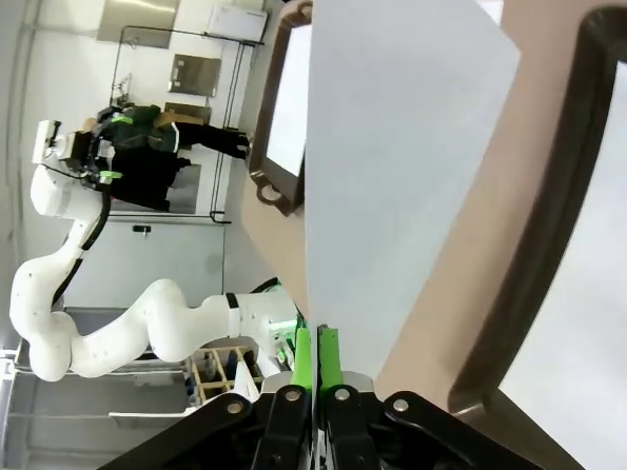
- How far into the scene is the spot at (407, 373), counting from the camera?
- 16.7 inches.
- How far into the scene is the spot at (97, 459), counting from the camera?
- 95.0 inches.
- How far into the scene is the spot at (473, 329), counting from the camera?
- 13.4 inches.
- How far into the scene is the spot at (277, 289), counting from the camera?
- 39.7 inches.
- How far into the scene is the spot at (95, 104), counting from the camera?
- 135.5 inches.
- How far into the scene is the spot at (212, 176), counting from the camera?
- 171.0 inches.
